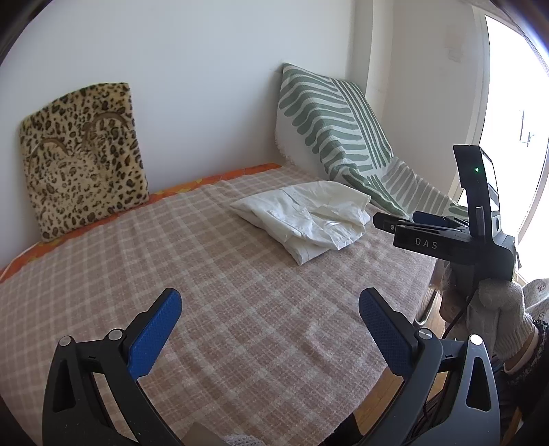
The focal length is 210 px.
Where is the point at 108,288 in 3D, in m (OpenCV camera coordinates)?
(-0.269, 0.100, 0.263)

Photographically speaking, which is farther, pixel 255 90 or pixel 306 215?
pixel 255 90

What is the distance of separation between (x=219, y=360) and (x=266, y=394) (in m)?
0.07

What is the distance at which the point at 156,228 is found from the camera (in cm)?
40.3

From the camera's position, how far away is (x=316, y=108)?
2.151 ft

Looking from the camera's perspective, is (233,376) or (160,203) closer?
(233,376)

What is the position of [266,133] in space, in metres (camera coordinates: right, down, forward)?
(-0.018, -0.372, 0.771)

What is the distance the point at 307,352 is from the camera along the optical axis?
232 millimetres

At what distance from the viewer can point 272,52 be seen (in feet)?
1.94

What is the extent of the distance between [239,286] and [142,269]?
0.572ft

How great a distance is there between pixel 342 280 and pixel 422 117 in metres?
1.27

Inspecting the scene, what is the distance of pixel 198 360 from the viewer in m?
0.21

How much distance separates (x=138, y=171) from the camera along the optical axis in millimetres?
458

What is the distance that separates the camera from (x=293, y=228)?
360 mm

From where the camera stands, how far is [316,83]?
685 mm

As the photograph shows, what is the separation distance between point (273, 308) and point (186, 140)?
0.56m

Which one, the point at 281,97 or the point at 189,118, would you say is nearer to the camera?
the point at 189,118
